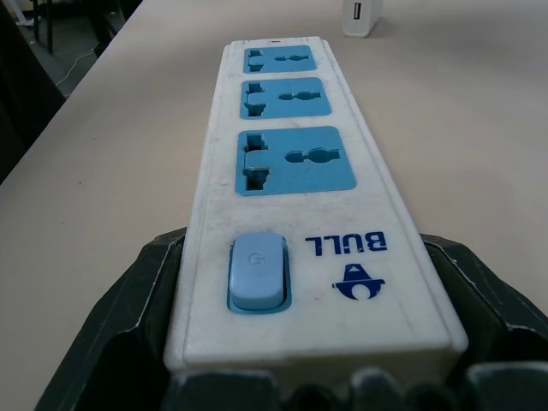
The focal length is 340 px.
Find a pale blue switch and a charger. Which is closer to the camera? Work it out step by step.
Pale blue switch: pixel (258, 271), depth ≈ 6.7 cm
Charger: pixel (359, 17), depth ≈ 26.1 cm
Compare the depths: 6.7 < 26.1
Closer: pale blue switch
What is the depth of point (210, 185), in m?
0.093
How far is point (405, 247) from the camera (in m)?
0.072
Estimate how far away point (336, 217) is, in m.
0.080
